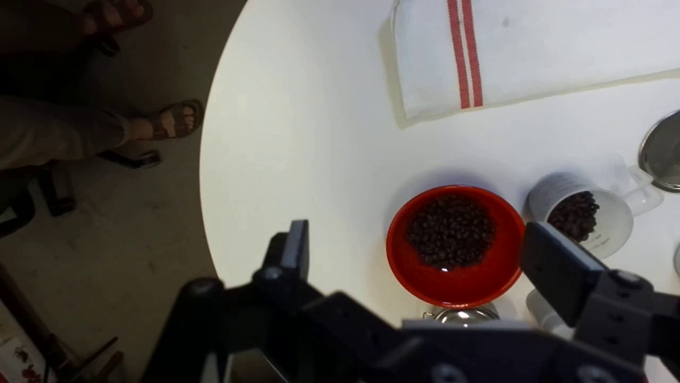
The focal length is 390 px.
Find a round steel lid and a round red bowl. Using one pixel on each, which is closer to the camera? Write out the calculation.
Round steel lid: pixel (660, 149), depth ≈ 44.0 cm
Round red bowl: pixel (461, 288), depth ≈ 48.9 cm
Comparison: 44.0 < 48.9
Answer: round steel lid
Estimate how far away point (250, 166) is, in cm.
54.6
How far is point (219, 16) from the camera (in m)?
1.23
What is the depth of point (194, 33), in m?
1.25
